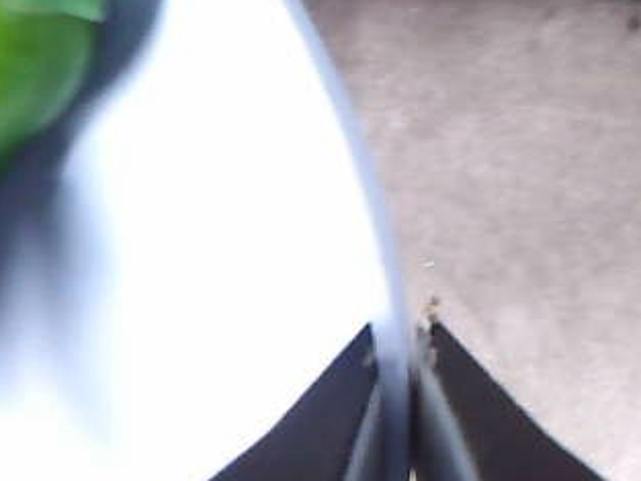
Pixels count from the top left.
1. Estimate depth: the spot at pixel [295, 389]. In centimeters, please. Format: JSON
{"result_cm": 15}
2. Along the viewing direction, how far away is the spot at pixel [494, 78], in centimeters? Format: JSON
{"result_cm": 26}
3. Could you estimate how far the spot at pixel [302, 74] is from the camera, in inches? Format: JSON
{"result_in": 4}
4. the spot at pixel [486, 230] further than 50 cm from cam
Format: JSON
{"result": false}
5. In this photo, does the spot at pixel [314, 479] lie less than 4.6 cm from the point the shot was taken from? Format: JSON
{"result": false}
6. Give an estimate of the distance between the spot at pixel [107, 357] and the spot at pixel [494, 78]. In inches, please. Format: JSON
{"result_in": 5}
